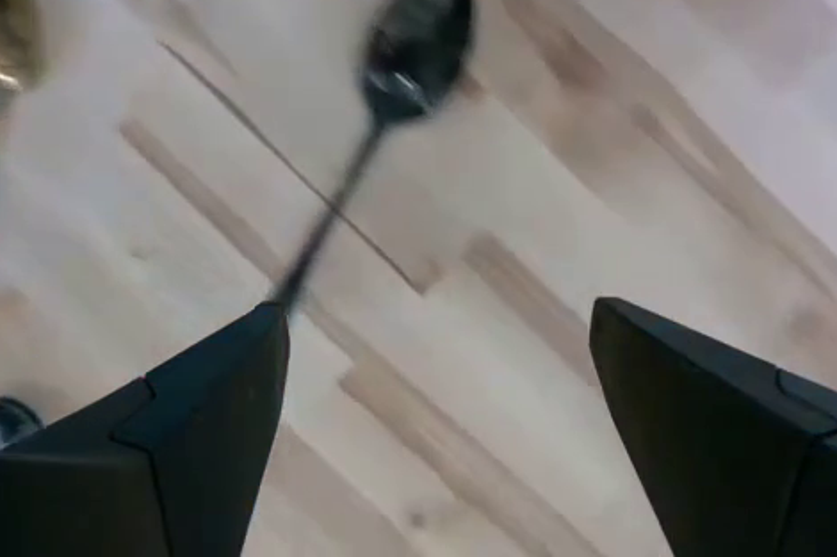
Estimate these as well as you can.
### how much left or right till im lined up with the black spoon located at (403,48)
left: 0.8 centimeters

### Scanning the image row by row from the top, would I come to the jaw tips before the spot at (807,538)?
yes

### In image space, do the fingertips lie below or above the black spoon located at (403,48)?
below

